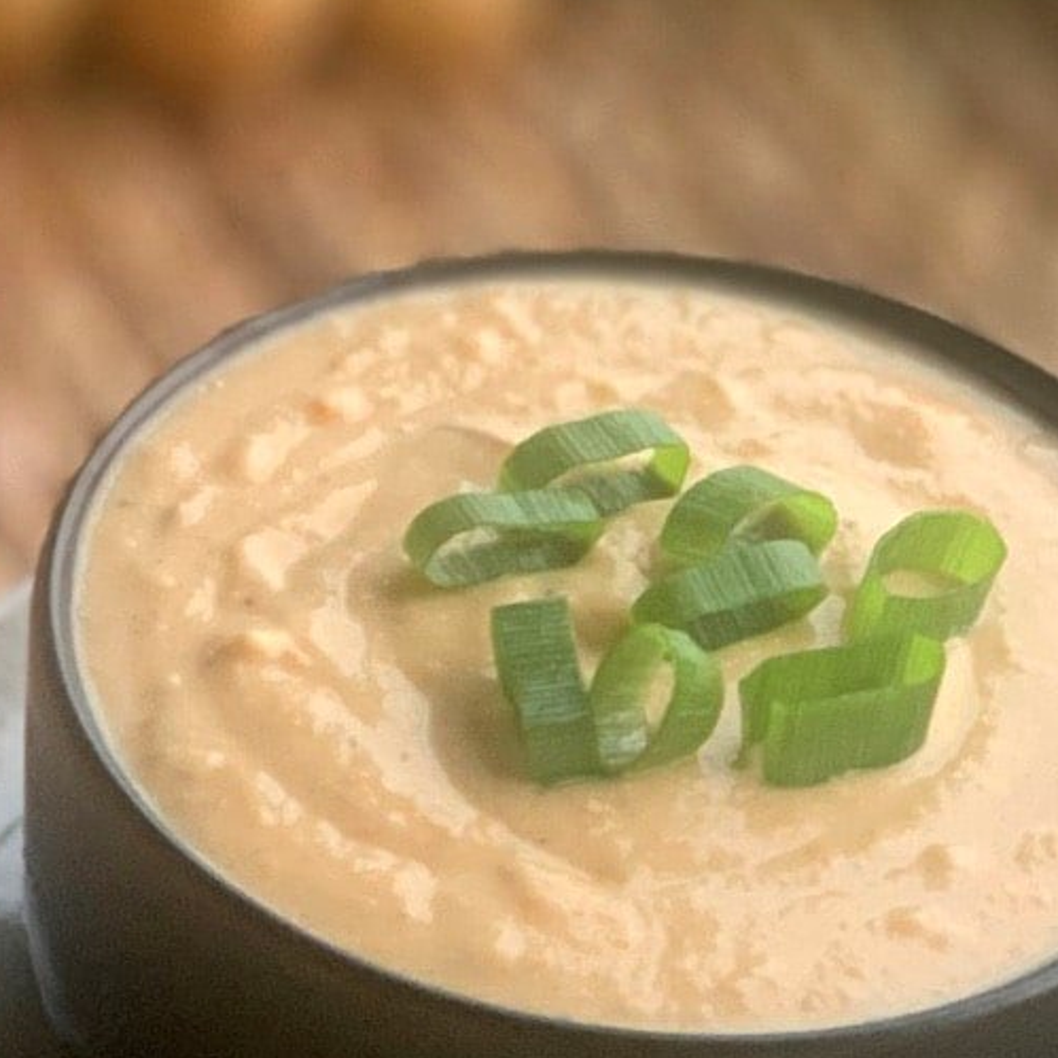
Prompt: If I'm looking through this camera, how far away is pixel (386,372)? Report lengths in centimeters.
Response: roughly 55.6 centimeters

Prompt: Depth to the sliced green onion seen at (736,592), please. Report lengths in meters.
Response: roughly 0.514 meters

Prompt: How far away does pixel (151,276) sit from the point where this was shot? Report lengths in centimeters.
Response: roughly 73.1 centimeters

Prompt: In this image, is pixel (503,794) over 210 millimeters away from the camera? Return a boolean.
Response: true

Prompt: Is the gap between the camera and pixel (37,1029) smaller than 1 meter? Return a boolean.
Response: true

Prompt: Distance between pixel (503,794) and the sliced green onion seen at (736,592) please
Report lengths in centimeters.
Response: roughly 3.3 centimeters

